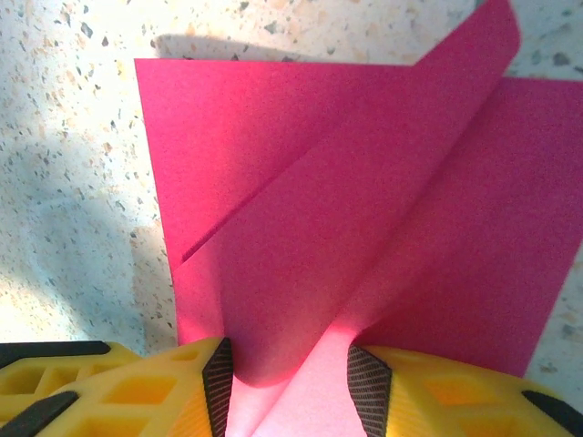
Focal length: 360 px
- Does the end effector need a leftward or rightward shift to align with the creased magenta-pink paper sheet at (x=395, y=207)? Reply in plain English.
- The creased magenta-pink paper sheet at (x=395, y=207) is positioned to the gripper's right.
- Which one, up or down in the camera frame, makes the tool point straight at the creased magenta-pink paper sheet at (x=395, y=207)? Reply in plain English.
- Pointing the TCP at the creased magenta-pink paper sheet at (x=395, y=207) means moving it in the image up.
